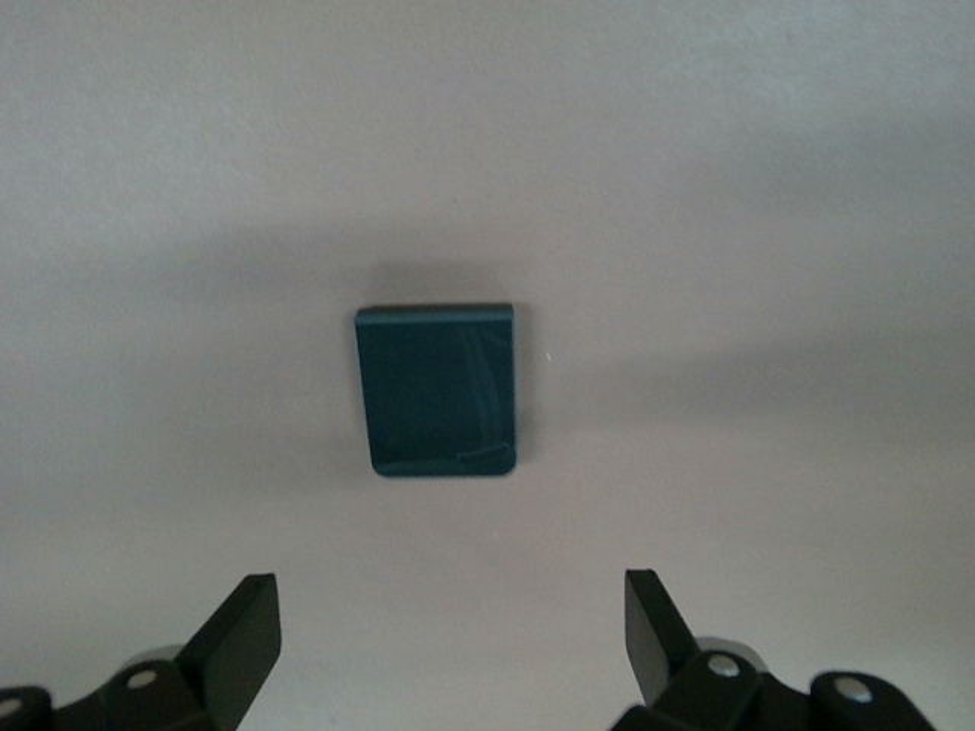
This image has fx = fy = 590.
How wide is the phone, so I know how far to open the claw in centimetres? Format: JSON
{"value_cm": 7.0}
